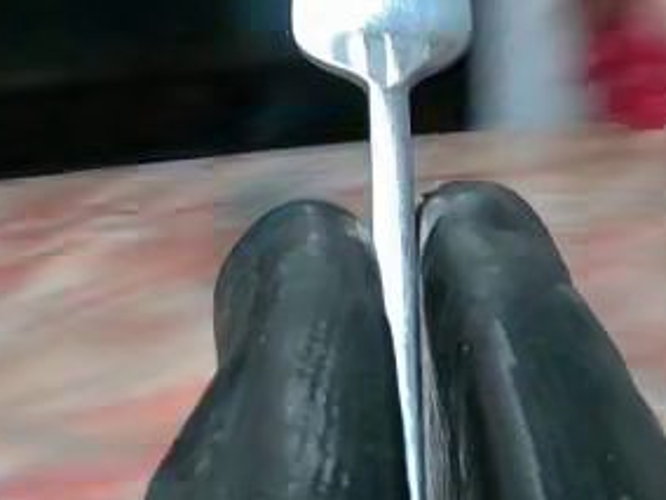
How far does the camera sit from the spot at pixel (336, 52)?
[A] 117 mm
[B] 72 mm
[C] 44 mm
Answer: [A]
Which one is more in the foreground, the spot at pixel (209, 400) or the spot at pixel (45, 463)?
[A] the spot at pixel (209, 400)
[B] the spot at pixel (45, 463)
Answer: [A]
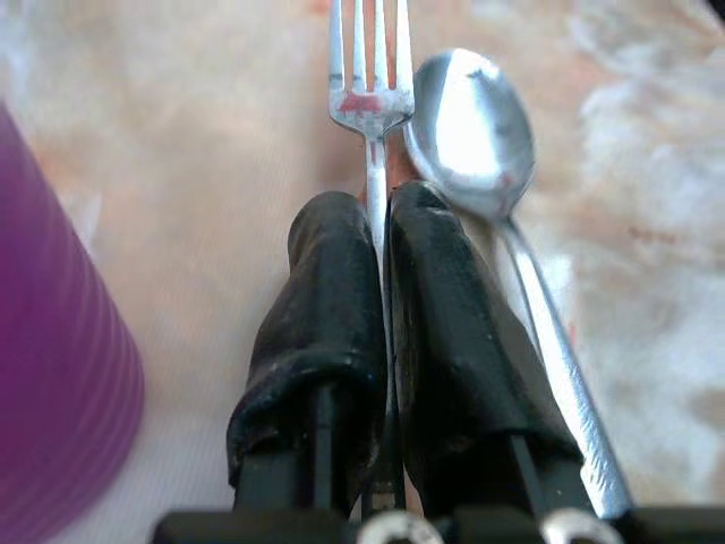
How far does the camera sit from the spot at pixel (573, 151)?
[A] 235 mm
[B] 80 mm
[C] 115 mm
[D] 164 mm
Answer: [D]
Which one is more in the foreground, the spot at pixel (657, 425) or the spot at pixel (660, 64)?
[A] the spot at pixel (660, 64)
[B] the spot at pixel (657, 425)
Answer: [B]
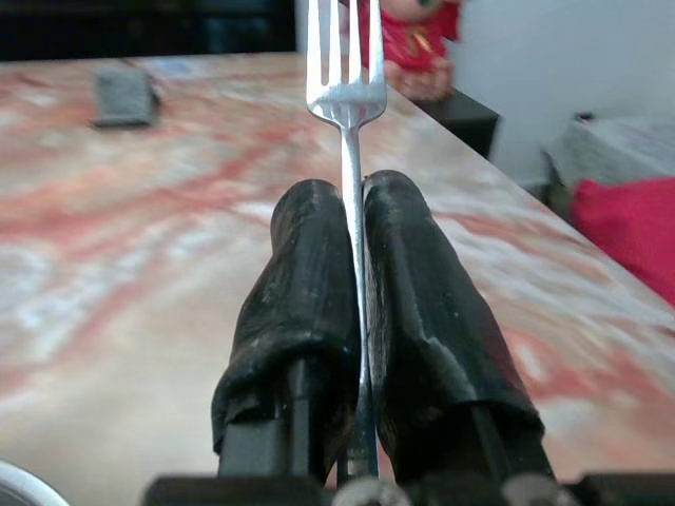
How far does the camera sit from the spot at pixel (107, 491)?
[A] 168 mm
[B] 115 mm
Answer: [A]
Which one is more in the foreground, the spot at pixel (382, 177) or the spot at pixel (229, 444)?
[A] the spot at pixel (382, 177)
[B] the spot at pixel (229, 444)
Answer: [B]
